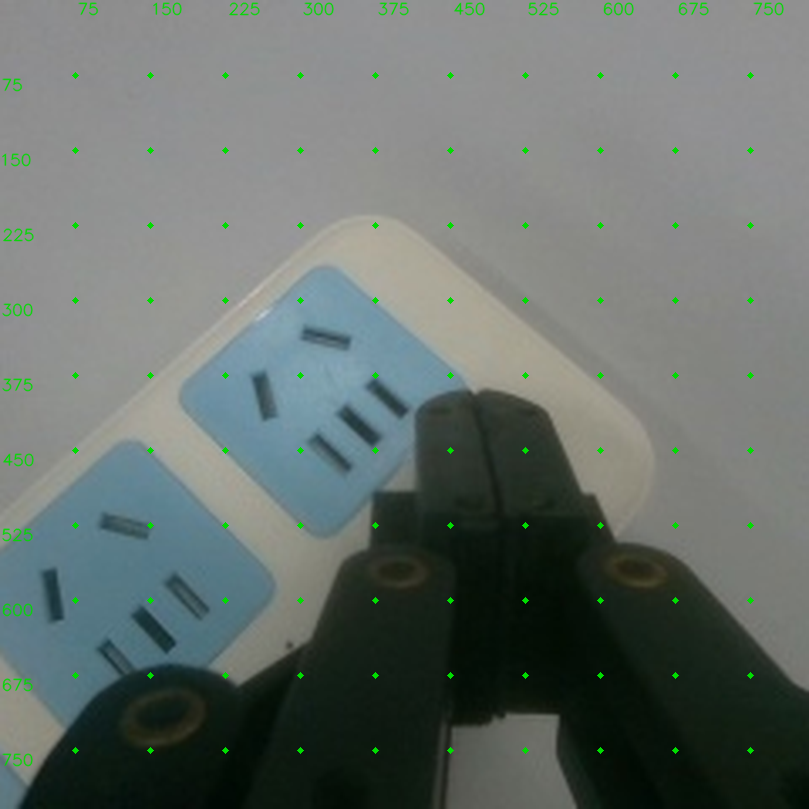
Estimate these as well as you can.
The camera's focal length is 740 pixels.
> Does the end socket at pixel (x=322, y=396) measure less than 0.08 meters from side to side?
yes
